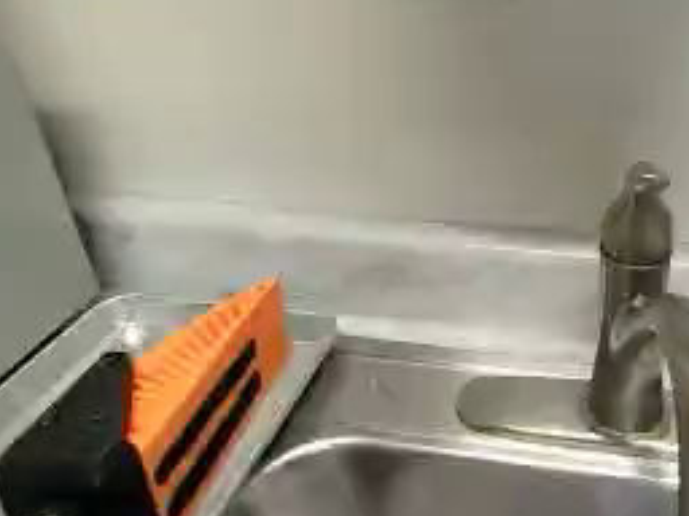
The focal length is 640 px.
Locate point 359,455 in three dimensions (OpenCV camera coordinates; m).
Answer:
(0.016, 0.147, 0.533)

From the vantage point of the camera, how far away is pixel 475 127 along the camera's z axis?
0.51m

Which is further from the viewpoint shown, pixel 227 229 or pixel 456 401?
pixel 227 229

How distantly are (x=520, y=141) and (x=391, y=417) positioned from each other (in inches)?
9.50

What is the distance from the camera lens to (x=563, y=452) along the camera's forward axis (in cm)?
47.8

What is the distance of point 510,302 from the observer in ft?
1.85

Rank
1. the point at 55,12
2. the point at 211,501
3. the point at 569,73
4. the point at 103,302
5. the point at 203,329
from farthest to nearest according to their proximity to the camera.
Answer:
the point at 103,302 > the point at 55,12 > the point at 211,501 > the point at 569,73 > the point at 203,329

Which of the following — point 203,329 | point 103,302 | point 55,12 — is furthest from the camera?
point 103,302

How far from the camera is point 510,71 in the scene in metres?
0.47

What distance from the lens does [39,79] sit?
65.6 cm

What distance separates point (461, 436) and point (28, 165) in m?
0.40

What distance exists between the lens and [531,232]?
1.781ft

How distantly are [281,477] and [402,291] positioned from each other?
171mm

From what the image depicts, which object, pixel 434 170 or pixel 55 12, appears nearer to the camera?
pixel 434 170

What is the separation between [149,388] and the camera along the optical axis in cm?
15.3

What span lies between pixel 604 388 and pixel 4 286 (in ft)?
1.52

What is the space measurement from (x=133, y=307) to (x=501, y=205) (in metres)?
0.36

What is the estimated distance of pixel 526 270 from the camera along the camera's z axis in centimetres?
54.2

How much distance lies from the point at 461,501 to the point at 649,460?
0.14 m

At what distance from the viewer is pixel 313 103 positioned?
1.825 feet

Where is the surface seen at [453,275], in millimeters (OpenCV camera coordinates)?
(95, 17, 573)

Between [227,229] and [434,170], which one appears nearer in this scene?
[434,170]

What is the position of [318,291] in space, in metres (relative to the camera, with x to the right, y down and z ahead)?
(-0.019, 0.029, 0.637)
